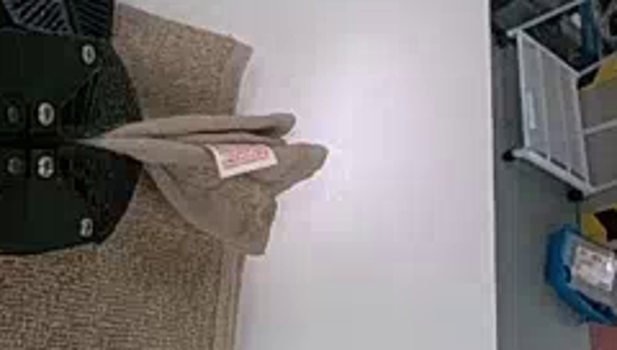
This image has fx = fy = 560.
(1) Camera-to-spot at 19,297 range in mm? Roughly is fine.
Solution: 220mm
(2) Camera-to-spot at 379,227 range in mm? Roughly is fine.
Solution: 356mm
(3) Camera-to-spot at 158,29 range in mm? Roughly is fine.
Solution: 281mm
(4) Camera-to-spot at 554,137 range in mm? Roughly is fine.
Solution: 1959mm
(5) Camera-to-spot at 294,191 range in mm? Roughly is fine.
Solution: 327mm
